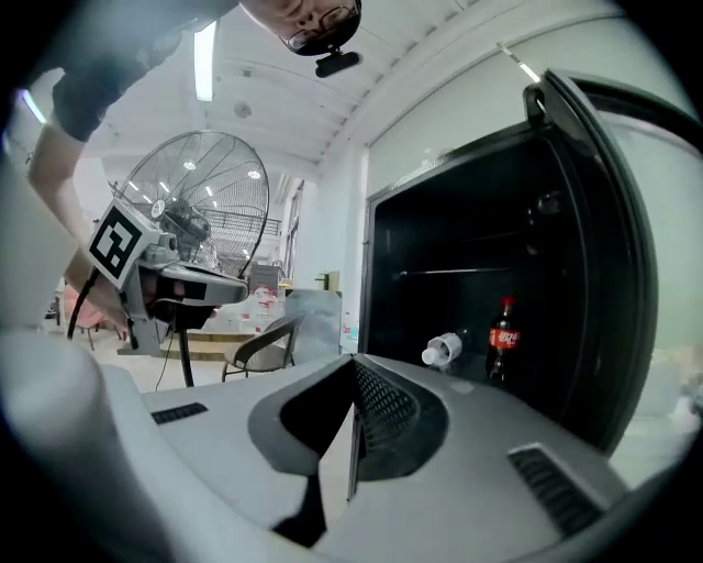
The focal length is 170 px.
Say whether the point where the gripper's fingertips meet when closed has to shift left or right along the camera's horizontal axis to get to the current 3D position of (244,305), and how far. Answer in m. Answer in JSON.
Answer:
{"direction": "left", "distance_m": 1.408}

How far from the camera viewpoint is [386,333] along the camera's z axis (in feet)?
1.150

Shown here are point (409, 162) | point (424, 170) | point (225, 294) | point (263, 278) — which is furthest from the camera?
point (263, 278)

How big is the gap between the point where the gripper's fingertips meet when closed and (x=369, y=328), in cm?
23.5

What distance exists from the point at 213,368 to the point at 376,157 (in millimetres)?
2862

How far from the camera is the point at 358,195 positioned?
1765mm

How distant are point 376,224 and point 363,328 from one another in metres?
0.224

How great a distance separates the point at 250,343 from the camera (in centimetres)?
70.6

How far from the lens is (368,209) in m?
0.369

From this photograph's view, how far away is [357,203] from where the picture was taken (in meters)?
1.752

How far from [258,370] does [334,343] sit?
85.1 cm

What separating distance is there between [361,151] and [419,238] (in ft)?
6.945

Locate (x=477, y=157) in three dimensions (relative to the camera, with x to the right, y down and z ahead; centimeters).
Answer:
(17.2, -16.3, 16.6)

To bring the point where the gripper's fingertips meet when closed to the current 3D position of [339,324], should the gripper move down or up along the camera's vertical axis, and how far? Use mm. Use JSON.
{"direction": "down", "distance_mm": 434}

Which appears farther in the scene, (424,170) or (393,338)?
(393,338)

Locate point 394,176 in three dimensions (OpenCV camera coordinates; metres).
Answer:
(0.395, -0.939, 1.406)

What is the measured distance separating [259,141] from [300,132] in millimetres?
745

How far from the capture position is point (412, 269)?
389 millimetres

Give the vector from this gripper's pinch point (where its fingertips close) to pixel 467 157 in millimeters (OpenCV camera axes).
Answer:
(170, -221, 71)

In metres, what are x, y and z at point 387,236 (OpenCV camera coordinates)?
(0.075, -0.085, 0.356)

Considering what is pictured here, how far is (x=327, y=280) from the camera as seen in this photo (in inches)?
71.98

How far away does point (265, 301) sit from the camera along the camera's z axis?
1870mm

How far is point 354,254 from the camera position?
1690 mm

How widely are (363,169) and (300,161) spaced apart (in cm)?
156.3

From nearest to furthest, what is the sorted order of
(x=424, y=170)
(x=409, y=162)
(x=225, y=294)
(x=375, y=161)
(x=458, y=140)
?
(x=225, y=294)
(x=424, y=170)
(x=458, y=140)
(x=409, y=162)
(x=375, y=161)

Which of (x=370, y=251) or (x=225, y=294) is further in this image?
(x=370, y=251)

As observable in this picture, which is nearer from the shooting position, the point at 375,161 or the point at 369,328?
the point at 369,328
